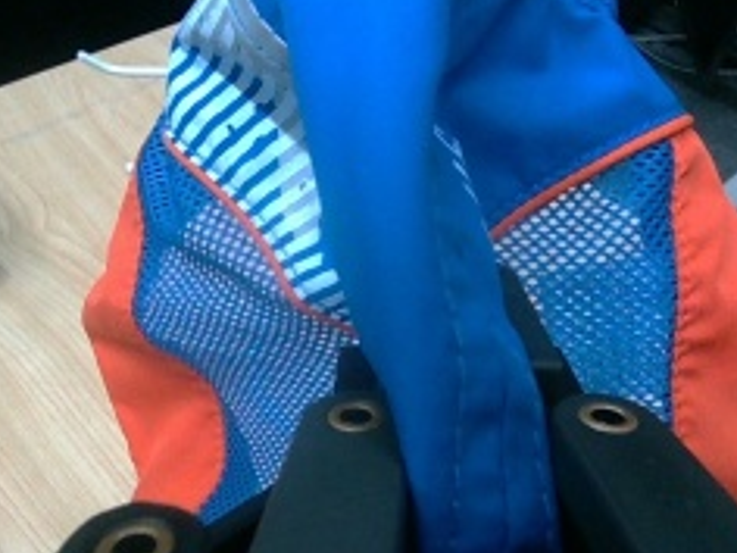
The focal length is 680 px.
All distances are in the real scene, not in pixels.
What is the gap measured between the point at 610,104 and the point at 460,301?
0.063 meters

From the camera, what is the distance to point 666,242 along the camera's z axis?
0.116 meters

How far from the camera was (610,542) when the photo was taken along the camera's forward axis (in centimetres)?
6.1

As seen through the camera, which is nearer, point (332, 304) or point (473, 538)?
point (473, 538)

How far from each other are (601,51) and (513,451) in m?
0.084

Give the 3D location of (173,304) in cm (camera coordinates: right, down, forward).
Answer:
(-3.9, 0.6, 13.5)

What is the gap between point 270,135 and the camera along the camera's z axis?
12.1cm

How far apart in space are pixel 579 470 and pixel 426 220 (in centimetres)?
3.1

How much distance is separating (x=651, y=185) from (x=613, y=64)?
2.4 cm

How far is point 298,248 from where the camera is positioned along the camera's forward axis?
11.7 centimetres

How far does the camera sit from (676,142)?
0.395 feet

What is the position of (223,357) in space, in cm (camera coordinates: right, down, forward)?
(-2.8, 1.6, 13.2)

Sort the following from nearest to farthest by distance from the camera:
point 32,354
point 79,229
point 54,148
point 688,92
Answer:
point 32,354, point 79,229, point 54,148, point 688,92

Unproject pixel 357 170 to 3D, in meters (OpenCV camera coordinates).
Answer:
(-0.001, -0.012, 0.079)

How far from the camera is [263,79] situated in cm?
11.9

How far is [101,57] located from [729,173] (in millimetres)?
1482

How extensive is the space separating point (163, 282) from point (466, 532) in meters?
0.088

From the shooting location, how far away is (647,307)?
0.115m

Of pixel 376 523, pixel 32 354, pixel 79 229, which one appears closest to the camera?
pixel 376 523

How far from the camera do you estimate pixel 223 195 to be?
0.415 feet

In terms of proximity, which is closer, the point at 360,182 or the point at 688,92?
the point at 360,182

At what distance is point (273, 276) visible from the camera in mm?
121
